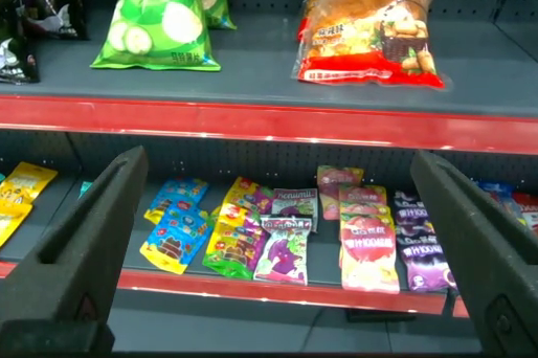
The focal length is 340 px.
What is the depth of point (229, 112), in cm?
39.3
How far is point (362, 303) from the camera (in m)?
0.670
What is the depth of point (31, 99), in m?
0.410
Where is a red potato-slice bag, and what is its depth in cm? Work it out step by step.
Pixel: (364, 31)
Edge pixels: (301, 34), (428, 34)
Size in pixels = 428 - 301 = 127 px
Actual size ≈ 15.1 cm
Distance from the camera = focal length · actual size / size in pixels = 340 · 15.1 / 127 = 40.4 cm
